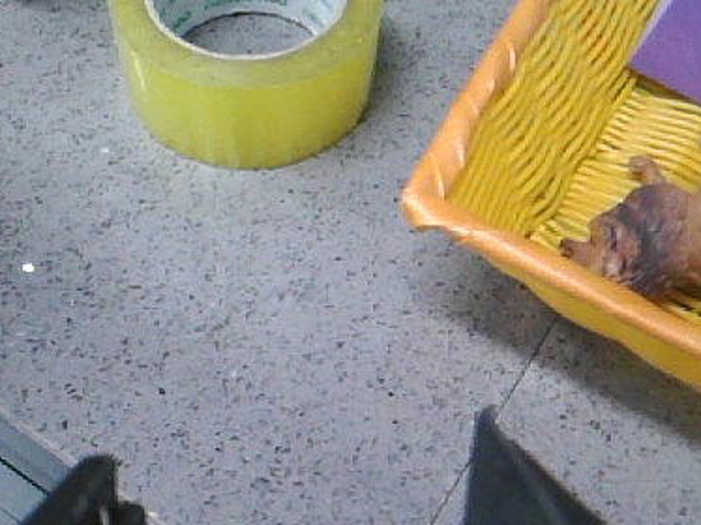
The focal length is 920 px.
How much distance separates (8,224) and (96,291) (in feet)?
0.162

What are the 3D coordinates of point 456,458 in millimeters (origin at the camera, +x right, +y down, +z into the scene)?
(36, 66, 316)

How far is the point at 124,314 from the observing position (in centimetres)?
33.8

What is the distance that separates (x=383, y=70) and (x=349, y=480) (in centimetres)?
19.2

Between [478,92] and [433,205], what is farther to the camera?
[478,92]

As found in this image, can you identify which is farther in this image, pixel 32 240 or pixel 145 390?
pixel 32 240

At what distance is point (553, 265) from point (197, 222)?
0.493 feet

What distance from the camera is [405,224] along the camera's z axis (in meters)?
0.369

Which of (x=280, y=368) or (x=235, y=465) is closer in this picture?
(x=235, y=465)

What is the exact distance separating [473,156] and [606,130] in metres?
0.105

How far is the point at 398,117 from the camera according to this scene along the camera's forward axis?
0.401 m

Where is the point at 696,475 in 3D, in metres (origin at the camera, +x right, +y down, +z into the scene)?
(0.115, 0.071, 0.319)

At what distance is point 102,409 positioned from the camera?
1.039 ft

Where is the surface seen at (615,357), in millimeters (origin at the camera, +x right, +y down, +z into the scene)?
(95, 34, 342)

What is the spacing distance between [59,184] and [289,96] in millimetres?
103

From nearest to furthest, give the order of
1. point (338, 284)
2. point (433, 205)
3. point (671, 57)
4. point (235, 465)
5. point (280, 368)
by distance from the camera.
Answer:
point (433, 205) < point (235, 465) < point (280, 368) < point (338, 284) < point (671, 57)

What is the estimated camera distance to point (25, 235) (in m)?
0.354

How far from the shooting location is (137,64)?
1.158 ft

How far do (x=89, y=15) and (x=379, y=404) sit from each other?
23.2cm

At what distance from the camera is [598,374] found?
0.337 metres

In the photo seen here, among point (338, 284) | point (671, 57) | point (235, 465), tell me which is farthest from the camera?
point (671, 57)

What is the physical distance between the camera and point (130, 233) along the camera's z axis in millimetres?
358

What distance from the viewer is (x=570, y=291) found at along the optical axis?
0.275m
